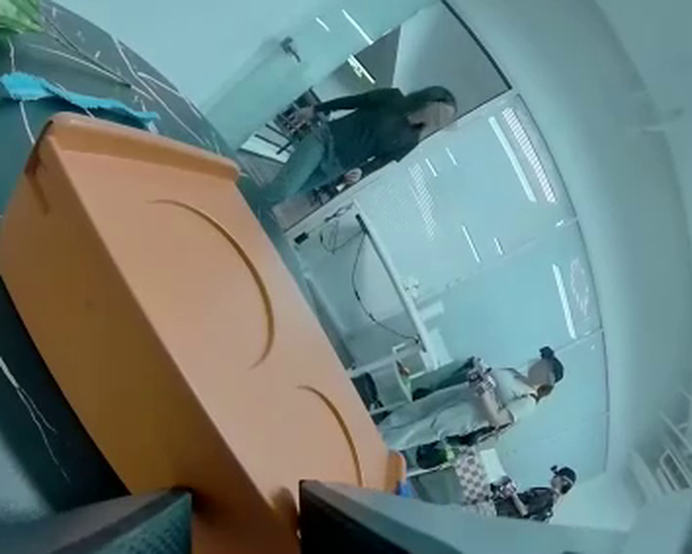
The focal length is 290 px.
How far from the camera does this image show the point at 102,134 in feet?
0.265

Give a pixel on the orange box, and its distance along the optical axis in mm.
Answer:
(165,320), 78 mm

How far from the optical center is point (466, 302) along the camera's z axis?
8.839 feet

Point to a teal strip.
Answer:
[69,94]

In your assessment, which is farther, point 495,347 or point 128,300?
point 495,347

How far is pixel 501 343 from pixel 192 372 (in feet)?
10.058

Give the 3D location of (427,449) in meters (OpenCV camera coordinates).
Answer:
(0.857, 1.563, 2.607)

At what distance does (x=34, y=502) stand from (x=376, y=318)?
243.0 cm

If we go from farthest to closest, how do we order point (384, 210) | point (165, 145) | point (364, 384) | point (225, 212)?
1. point (384, 210)
2. point (364, 384)
3. point (225, 212)
4. point (165, 145)

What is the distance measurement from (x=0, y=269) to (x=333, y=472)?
0.569 feet

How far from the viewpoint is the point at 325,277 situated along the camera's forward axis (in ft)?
7.996

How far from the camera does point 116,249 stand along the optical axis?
74 millimetres

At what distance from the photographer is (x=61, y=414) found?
7.4cm

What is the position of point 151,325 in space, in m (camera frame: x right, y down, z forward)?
(-0.055, 0.013, 0.072)

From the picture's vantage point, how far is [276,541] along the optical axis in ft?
0.244

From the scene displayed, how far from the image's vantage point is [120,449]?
70 mm

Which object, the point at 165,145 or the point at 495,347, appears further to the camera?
the point at 495,347

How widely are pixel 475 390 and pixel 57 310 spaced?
2490 mm

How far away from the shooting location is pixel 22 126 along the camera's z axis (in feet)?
0.390
